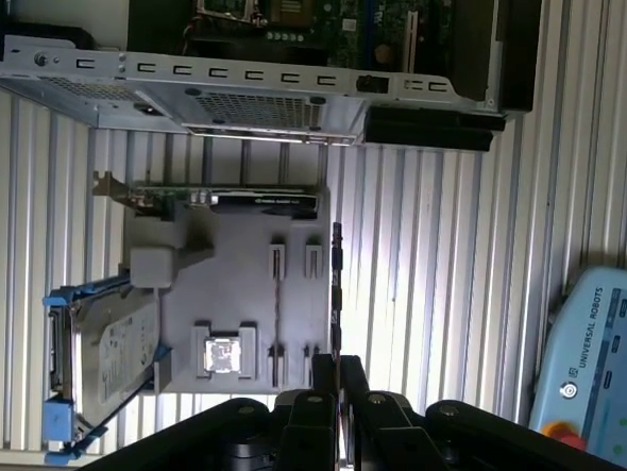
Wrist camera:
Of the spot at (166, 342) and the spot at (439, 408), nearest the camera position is the spot at (439, 408).
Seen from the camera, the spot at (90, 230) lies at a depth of 42.3 centimeters.
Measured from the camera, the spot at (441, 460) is 8.3 centimeters away.
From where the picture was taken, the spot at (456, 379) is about 44.4 centimeters away.
